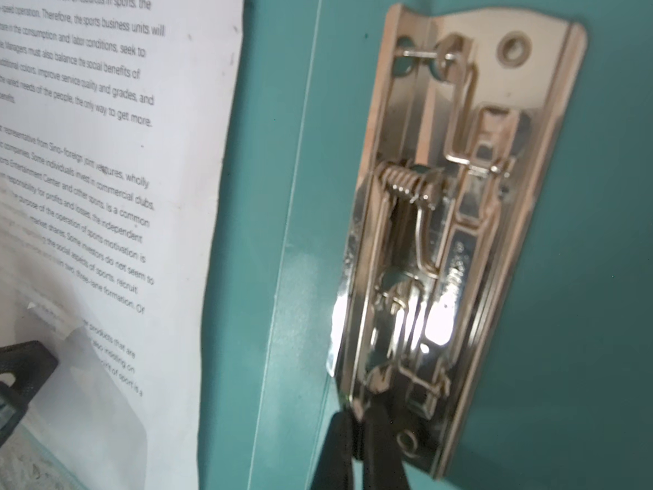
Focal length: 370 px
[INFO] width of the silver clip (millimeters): 36
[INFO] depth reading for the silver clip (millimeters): 77
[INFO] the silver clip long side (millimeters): 88
